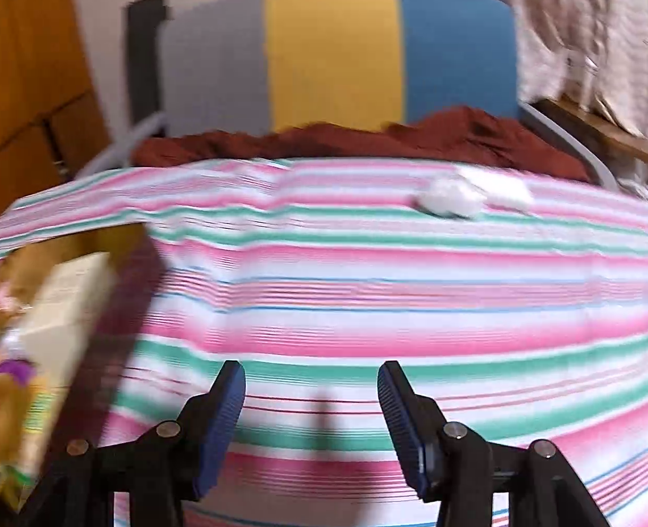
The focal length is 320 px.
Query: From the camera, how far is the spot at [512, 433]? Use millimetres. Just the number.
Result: 152
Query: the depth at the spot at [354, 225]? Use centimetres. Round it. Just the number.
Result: 31
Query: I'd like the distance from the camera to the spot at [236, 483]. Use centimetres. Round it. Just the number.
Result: 14
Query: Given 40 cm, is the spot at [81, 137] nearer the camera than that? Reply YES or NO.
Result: NO
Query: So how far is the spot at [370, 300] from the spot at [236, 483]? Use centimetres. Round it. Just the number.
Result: 16
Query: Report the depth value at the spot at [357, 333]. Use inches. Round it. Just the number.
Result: 9
